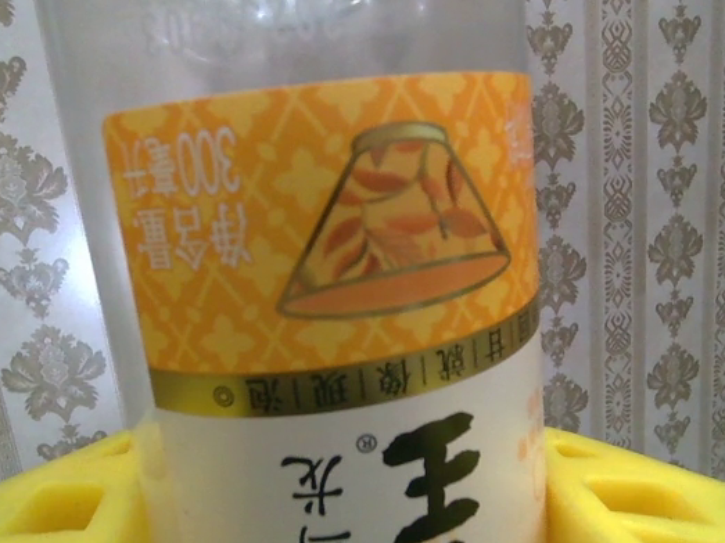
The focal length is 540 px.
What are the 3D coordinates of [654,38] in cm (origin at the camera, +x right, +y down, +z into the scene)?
(26.4, -21.1, 48.6)

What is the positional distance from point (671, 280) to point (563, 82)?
0.235 m

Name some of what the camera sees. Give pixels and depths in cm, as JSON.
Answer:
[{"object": "orange-labelled bottle", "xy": [326, 270], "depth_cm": 4.9}, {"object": "wallpaper", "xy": [673, 201], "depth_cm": 53.0}]

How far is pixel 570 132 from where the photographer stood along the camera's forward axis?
18.84 inches

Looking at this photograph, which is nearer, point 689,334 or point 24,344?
point 24,344

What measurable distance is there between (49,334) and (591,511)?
15.84 inches

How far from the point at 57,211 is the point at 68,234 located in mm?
18

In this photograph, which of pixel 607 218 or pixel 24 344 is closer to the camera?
pixel 24 344

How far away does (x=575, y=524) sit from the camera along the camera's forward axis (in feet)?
0.210

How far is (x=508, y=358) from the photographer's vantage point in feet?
0.193

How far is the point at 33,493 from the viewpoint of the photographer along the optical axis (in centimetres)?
6.5

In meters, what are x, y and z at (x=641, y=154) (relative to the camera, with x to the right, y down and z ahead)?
(0.260, -0.110, 0.507)

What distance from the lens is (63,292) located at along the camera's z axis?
375 millimetres

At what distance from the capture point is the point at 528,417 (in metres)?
0.063

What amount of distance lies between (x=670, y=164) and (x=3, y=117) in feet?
1.837

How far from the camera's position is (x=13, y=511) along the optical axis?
6.1 cm

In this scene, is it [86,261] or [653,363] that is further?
[653,363]

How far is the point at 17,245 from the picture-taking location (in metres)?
0.360
